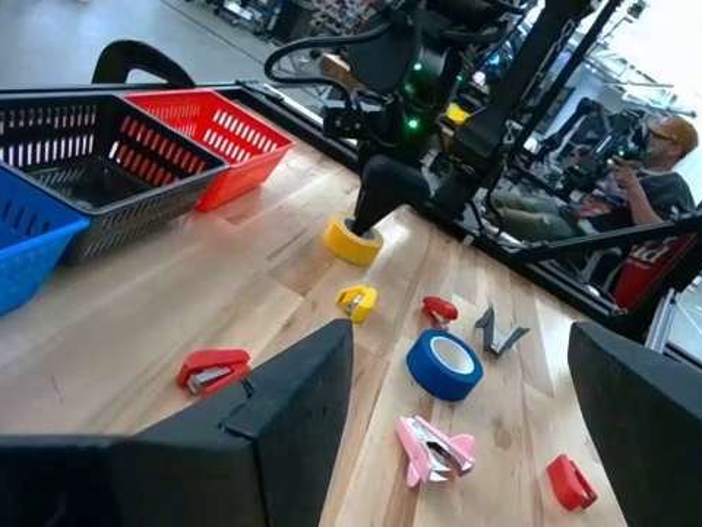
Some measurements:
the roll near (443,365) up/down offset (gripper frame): down 15.1 cm
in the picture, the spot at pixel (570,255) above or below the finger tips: above
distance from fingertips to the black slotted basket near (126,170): 39.2 cm
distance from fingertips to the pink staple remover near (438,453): 23.3 cm
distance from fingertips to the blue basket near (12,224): 27.1 cm
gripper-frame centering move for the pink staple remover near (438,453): right 0.1 cm, down 16.9 cm
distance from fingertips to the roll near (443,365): 28.5 cm
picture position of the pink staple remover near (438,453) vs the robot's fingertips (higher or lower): lower
